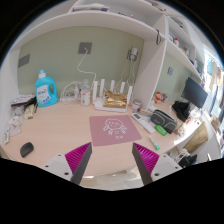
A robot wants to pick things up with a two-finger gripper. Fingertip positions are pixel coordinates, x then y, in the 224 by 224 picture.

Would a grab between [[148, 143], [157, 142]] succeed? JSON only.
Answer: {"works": true}

